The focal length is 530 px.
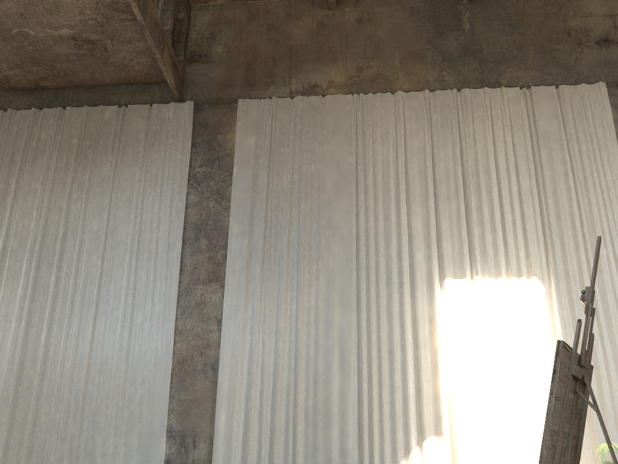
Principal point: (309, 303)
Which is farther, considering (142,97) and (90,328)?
(142,97)

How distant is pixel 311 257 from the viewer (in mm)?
10258

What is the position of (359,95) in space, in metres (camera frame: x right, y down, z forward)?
(1.08, -4.44, 11.33)

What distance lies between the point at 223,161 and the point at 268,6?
4204 mm

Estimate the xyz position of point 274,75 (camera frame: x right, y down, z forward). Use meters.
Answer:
(-0.77, -5.08, 11.84)

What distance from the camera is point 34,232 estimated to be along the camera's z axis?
10.9 meters

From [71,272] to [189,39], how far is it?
20.1 feet

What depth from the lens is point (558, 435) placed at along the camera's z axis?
2.31 metres

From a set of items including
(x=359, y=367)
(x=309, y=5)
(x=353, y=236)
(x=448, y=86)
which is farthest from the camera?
(x=309, y=5)

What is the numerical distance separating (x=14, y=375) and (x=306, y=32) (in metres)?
9.56

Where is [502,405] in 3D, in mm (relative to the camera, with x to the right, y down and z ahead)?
(3338, 1746, 9153)

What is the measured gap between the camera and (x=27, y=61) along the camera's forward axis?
11447 millimetres

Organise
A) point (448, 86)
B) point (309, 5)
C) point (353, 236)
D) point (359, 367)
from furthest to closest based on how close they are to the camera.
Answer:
point (309, 5)
point (448, 86)
point (353, 236)
point (359, 367)

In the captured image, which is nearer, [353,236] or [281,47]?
[353,236]

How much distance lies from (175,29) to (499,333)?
980 cm

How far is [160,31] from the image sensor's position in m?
10.5

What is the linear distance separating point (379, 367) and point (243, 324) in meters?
2.65

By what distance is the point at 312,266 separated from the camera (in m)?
10.2

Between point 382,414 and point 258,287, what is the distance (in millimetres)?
3282

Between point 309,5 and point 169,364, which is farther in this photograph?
point 309,5

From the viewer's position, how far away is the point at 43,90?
481 inches

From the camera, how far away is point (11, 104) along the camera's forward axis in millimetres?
12172

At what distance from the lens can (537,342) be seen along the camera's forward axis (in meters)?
9.45
